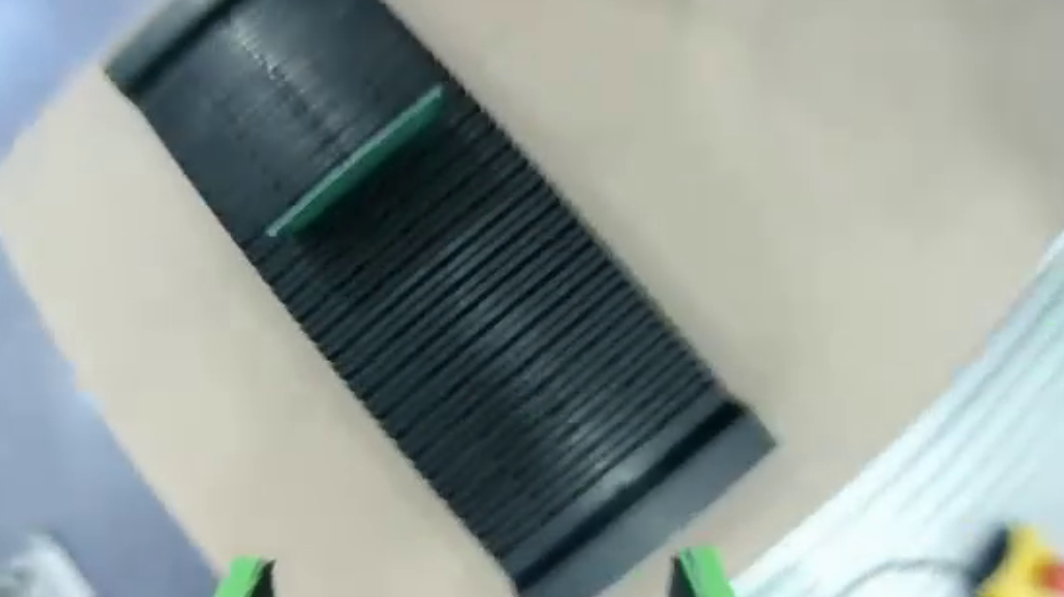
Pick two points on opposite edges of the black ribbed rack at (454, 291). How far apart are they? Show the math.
Actual span ≈ 17.2 cm
Opposite edges: (322, 352), (536, 173)
Span in the image = √((536 − 322)² + (352 − 173)²) = 279 px
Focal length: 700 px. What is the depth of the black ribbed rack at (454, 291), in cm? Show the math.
Distance from the camera = focal length × actual span ÷ span in the image = 700 × 17.2 ÷ 279 = 43.2 cm
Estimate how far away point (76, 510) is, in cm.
139.1
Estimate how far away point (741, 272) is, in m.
0.430
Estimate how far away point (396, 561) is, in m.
0.433
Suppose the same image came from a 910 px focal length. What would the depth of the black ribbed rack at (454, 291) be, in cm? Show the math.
Distance from the camera = focal length × actual span ÷ span in the image = 910 × 17.2 ÷ 279 = 56.1 cm
